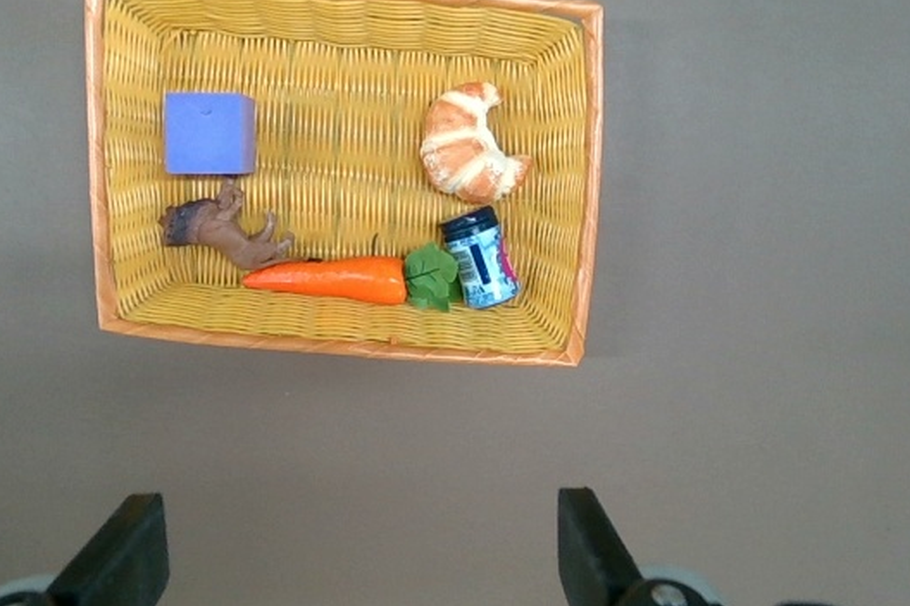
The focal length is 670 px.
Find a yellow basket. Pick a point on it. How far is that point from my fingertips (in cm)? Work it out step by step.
Where the fingertips would meet: at (364, 500), depth ≈ 16.4 cm
Yellow basket: at (345, 64), depth ≈ 57.3 cm
Forward = object depth - fingertip depth = 57.3 - 16.4 = 40.9 cm
Right of the fingertips ≈ -4.3 cm
Down from the fingertips ≈ -22.6 cm
Total distance = sqrt(forward^2 + right^2 + down^2) = sqrt(40.9^2 + (-4.3)^2 + (-22.6)^2) = 46.9 cm
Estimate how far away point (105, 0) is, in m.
0.50
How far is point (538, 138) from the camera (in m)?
0.57
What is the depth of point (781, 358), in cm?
60.9
